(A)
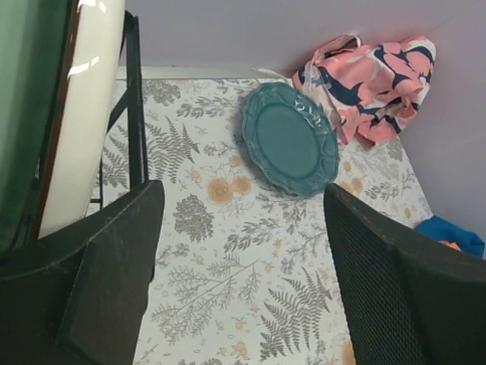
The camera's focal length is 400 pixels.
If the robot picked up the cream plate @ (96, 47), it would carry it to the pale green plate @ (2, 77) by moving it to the left in the frame.
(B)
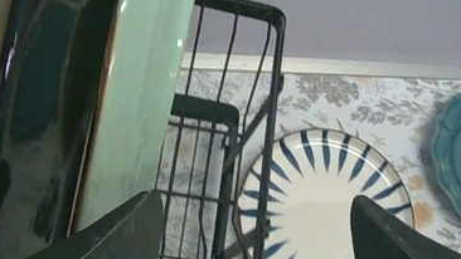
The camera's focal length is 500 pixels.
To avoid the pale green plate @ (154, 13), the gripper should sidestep right.
